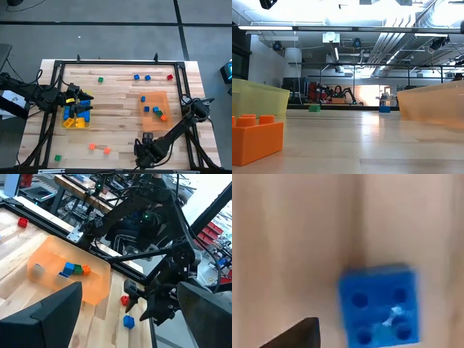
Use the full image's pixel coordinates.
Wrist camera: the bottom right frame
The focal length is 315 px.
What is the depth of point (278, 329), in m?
0.152
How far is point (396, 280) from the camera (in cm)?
12.8
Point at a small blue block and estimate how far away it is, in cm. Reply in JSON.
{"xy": [380, 306], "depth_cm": 12.8}
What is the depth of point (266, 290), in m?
0.147
